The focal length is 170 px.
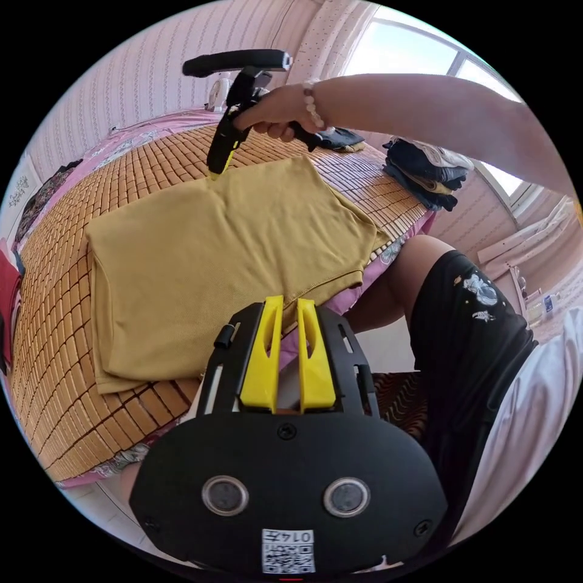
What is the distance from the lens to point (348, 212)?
31.4 centimetres

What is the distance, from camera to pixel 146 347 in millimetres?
146

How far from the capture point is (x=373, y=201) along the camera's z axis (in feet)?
1.31

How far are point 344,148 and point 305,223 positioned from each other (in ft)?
1.94

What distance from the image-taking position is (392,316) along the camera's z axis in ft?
1.60

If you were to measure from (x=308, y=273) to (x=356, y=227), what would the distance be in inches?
6.56

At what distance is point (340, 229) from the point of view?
29.6cm

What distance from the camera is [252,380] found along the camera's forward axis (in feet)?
0.22

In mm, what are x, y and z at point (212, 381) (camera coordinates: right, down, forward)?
(-35, 37, 65)

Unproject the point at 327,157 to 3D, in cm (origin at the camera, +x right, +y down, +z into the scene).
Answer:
(12.2, -49.2, 47.6)

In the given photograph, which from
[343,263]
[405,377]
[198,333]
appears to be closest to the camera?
[198,333]

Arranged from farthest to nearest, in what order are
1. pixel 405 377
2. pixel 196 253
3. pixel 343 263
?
pixel 405 377 → pixel 343 263 → pixel 196 253

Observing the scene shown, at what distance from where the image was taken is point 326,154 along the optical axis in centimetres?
49.1

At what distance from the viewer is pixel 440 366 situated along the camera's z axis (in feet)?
0.70

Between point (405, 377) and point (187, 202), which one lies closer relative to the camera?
point (187, 202)

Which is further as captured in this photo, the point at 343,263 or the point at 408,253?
the point at 408,253

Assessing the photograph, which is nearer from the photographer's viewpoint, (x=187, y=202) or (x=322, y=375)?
(x=322, y=375)

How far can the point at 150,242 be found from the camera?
201 millimetres

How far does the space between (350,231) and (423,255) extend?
20.1 centimetres

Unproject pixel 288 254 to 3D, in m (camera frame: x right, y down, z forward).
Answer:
(-0.006, -0.062, 0.244)

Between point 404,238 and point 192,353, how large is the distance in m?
0.53

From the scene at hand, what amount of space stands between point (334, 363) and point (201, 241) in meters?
0.24

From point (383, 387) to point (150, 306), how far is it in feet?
1.60
